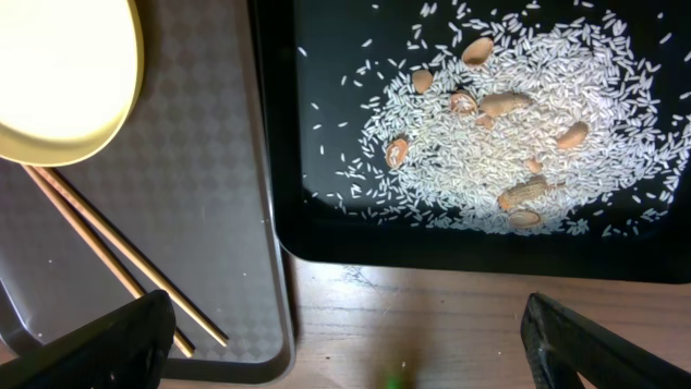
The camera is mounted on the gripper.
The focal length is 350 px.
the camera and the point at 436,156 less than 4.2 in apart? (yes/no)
no
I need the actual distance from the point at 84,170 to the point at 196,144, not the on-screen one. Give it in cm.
approximately 10.1 cm
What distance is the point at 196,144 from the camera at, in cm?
approximately 25.7 cm
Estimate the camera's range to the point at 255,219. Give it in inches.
approximately 10.8 in
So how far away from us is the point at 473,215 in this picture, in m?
approximately 0.251 m
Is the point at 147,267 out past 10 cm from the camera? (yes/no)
yes
